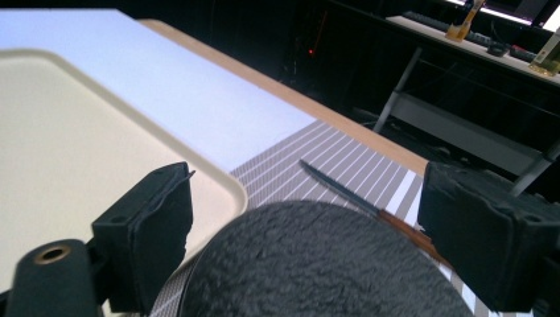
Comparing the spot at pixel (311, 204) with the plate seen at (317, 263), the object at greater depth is the spot at pixel (311, 204).
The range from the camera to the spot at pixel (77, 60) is 408 mm.
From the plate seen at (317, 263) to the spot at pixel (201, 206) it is 111 mm.
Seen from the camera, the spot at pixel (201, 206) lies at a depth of 255 mm.
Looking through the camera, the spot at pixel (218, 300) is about 181 mm away.
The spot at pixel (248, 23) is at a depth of 1502 mm.
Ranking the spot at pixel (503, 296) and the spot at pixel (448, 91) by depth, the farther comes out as the spot at pixel (448, 91).
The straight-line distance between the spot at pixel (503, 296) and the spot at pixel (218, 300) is 158 mm.
